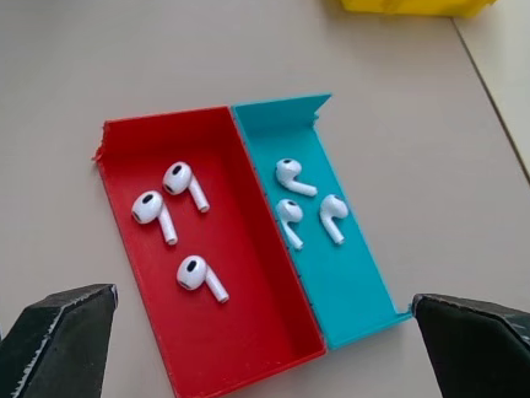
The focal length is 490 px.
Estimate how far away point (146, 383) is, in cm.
24.0
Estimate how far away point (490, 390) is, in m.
0.077
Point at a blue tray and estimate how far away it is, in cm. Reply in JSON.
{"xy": [357, 299], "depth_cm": 29.2}
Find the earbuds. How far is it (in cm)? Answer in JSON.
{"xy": [149, 208], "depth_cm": 25.8}
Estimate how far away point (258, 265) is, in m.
0.278
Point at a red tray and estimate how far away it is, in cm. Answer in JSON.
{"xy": [253, 335], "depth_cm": 26.3}
